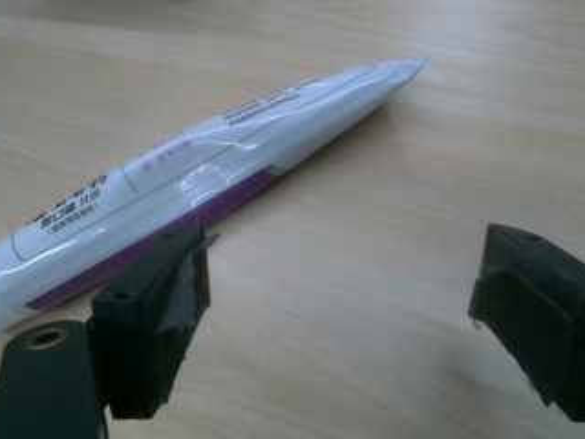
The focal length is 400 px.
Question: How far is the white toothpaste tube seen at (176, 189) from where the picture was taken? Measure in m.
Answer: 0.15m

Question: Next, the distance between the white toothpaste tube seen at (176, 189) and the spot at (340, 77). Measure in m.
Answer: 0.08m

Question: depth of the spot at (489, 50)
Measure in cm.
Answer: 18cm

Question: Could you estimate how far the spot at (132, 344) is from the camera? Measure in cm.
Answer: 7cm

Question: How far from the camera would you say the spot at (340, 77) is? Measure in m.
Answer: 0.16m

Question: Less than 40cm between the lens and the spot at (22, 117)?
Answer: yes

